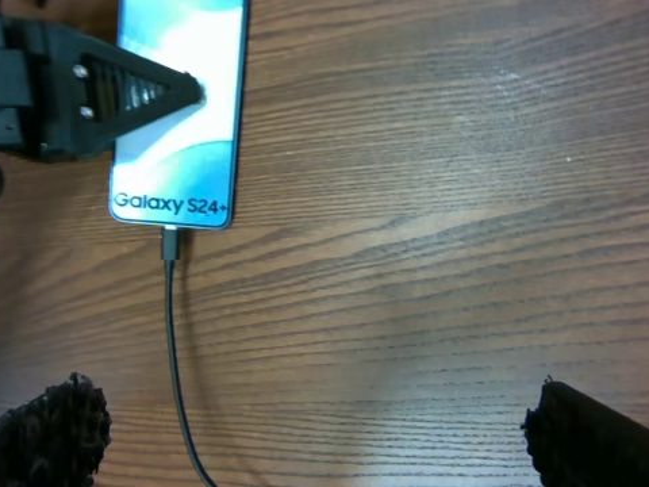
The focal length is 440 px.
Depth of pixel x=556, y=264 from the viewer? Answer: 23.5 centimeters
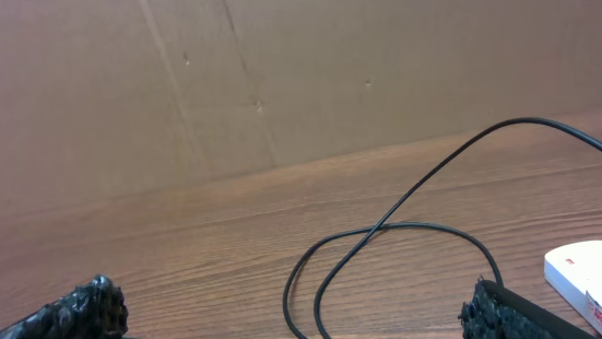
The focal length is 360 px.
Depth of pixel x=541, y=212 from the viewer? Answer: 37.0 centimeters
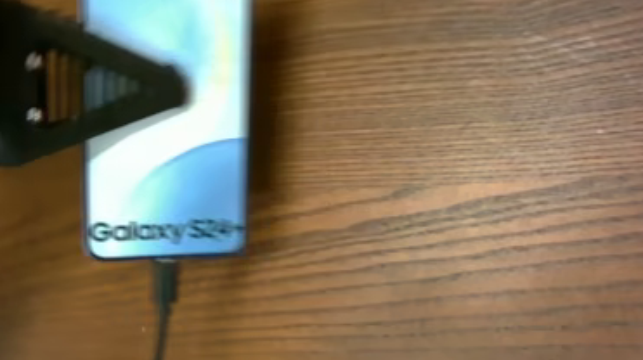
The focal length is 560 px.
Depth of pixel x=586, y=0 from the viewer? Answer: 28.3 centimeters
